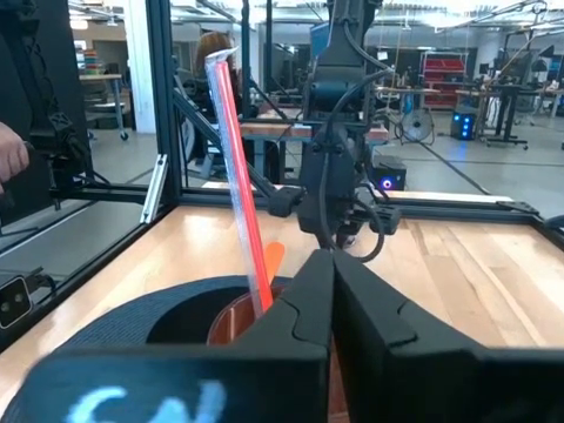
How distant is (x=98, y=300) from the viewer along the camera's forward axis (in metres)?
0.508

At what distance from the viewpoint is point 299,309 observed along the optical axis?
0.070 m

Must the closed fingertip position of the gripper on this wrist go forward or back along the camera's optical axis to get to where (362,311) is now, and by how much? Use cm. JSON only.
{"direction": "back", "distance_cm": 3.7}

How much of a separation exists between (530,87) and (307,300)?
580.1 centimetres

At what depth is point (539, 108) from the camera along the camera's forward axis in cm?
484.9

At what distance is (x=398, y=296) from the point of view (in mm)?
76

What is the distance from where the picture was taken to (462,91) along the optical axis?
472.0 cm

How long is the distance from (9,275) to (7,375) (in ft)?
0.363

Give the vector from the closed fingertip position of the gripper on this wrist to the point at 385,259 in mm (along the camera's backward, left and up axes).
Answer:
(-522, -161, -61)

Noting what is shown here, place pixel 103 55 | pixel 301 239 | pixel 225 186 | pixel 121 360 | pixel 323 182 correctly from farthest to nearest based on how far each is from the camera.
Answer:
1. pixel 103 55
2. pixel 225 186
3. pixel 301 239
4. pixel 323 182
5. pixel 121 360

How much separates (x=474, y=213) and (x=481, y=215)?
15 millimetres

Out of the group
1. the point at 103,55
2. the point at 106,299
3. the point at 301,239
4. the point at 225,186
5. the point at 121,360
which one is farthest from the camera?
the point at 103,55

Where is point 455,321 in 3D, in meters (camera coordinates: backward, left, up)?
(-0.469, -0.218, -0.138)

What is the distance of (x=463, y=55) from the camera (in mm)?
4601

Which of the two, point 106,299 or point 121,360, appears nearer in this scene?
point 121,360

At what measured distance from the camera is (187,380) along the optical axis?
0.111 feet

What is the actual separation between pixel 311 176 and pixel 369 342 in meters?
0.376

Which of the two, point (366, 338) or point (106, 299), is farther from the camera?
point (106, 299)

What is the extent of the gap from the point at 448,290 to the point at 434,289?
0.020 metres

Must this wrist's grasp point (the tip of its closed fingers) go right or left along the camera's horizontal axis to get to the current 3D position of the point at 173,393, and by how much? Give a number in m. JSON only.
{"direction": "left", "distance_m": 0.024}

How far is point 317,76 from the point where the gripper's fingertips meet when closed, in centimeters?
40.1

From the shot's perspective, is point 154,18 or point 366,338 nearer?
point 366,338

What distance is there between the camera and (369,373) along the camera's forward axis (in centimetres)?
6.9

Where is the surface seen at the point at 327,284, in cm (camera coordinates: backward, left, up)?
(-8.2, -1.0, -1.6)

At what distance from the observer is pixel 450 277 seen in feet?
1.877

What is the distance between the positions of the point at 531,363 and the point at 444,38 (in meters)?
5.383

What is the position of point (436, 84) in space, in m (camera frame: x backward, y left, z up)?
(-4.719, -1.953, 1.608)
